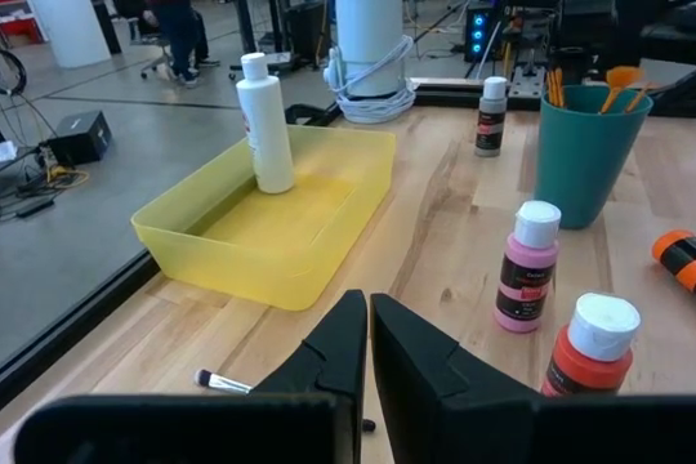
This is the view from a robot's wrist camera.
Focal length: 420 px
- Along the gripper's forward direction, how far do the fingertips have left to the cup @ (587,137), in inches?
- I'd say 10 inches.
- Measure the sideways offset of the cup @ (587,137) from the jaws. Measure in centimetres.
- Should be 21 centimetres right.
